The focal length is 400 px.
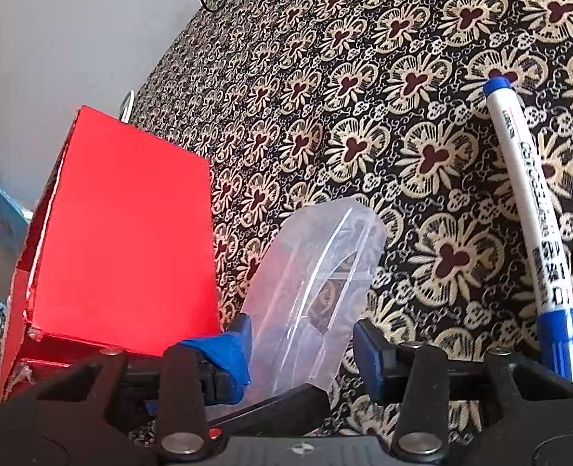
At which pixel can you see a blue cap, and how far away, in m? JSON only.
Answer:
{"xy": [561, 343], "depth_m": 0.101}

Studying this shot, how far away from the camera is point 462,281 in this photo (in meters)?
0.148

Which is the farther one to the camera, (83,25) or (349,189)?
(83,25)

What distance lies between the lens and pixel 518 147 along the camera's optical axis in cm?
13.0

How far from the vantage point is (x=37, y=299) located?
0.189m

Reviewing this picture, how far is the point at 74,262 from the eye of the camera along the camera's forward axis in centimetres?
21.8

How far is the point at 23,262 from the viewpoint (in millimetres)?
431

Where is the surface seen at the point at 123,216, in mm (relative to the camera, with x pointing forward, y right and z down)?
(263, -112, -11)

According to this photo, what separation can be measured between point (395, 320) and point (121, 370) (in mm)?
120

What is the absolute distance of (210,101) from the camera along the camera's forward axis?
407 millimetres

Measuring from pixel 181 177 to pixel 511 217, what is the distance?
0.838 feet

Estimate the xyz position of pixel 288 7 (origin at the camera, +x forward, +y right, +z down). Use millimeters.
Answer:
(332, 0, -207)

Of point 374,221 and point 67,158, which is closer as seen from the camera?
point 374,221

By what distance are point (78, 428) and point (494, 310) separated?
0.137m

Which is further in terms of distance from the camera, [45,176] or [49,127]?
[45,176]

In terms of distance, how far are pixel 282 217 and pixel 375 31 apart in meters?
0.134

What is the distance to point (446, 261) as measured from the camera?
0.156 metres

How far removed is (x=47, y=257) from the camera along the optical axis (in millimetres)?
206
